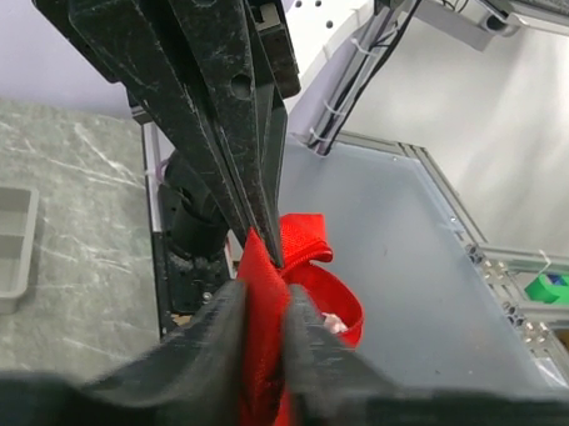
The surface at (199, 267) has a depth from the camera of 21.2 in.
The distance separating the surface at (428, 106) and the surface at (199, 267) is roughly 25.0 in.
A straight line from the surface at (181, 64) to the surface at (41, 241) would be 16.0 in long.
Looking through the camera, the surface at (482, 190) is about 46.8 in away.
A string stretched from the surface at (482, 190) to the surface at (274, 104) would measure 42.6 in.
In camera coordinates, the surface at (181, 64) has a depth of 6.4 in.
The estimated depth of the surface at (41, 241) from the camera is 19.7 in.
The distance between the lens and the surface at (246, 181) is 7.2 in.
